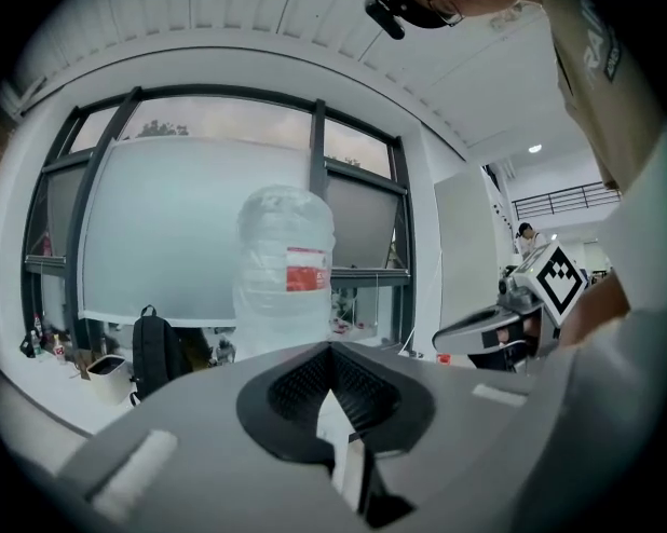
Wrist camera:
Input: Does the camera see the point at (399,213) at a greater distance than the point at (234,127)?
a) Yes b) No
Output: a
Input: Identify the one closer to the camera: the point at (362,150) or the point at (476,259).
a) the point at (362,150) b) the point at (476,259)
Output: b
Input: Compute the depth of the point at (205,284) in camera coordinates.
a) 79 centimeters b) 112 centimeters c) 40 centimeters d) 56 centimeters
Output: a
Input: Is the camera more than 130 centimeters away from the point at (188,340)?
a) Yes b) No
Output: b
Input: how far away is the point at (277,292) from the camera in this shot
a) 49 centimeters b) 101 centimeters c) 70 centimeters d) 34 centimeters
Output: d
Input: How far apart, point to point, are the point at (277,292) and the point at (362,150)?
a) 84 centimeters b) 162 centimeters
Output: b
